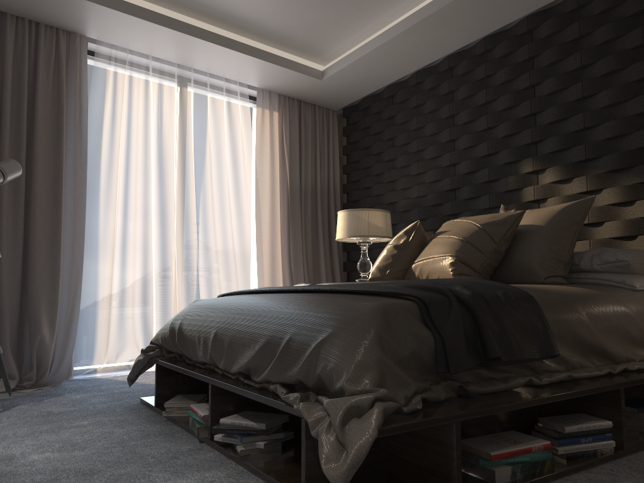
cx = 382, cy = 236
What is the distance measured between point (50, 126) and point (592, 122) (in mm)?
3633

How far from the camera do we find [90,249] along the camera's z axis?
4.05 metres

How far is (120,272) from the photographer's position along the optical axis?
4.22 metres

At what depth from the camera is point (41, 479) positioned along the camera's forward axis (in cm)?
180

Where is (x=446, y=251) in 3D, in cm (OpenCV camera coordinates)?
(33, 8, 287)

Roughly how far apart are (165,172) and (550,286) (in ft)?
10.7

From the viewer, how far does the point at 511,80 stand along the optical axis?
156 inches

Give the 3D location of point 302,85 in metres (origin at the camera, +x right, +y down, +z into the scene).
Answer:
(-0.74, -1.39, 5.11)

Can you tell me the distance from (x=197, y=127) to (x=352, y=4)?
1.73 metres

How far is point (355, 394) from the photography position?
145 cm

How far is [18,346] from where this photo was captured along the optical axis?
3.60 meters

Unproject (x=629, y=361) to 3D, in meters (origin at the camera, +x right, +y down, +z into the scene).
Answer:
(1.04, 0.53, 2.33)

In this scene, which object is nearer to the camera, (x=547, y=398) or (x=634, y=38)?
(x=547, y=398)

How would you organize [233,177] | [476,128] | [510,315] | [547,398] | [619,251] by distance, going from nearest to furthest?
[547,398]
[510,315]
[619,251]
[476,128]
[233,177]

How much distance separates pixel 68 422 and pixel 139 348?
67.5 inches

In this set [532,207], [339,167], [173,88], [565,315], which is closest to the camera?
[565,315]

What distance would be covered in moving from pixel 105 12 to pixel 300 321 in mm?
3086

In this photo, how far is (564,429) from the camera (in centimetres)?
189

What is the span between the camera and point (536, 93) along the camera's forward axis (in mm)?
3799

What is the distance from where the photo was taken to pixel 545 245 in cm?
283

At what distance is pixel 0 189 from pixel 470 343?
334 centimetres

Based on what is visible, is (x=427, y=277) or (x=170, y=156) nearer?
(x=427, y=277)

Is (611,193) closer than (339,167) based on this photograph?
Yes
